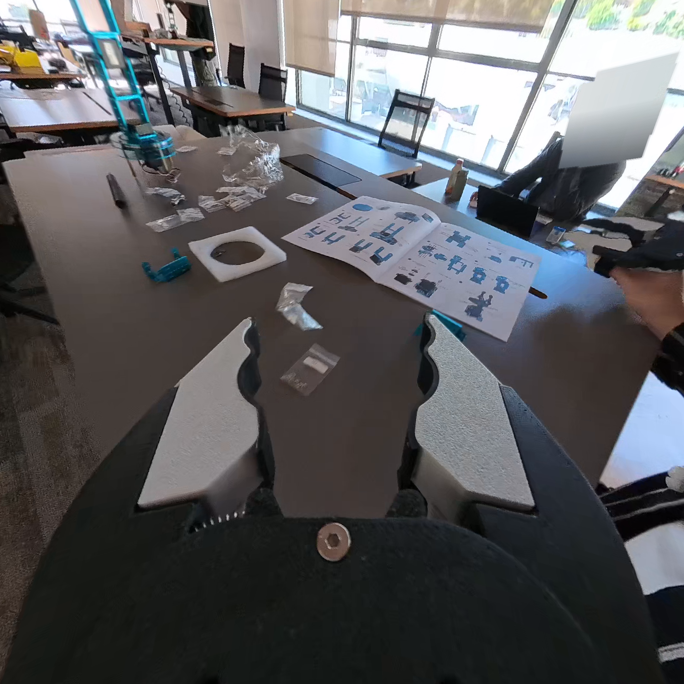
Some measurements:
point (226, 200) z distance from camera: 0.62 m
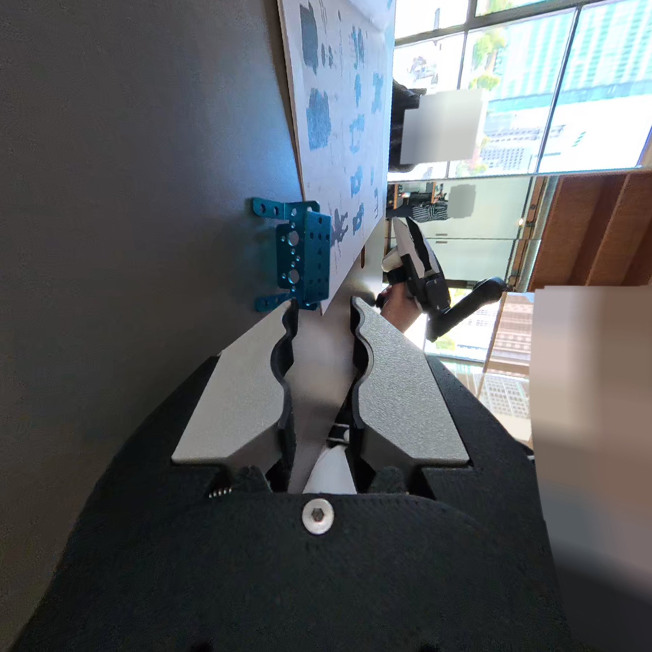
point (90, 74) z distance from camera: 0.07 m
